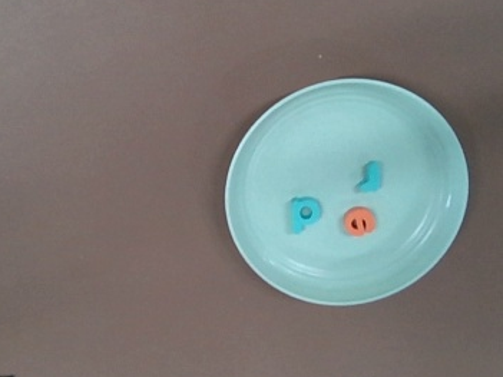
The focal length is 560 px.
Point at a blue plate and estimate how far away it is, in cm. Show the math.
Location: (346, 145)
Opposite edges: (225, 192), (467, 192)
Span in pixels = 467 − 225 = 242 px
Real span ≈ 19.7 cm
Distance from the camera = focal length × real span / span in pixels = 560 × 19.7 / 242 = 45.6 cm
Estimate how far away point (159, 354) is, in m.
0.55
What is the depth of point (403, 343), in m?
0.53
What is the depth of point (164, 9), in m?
0.43
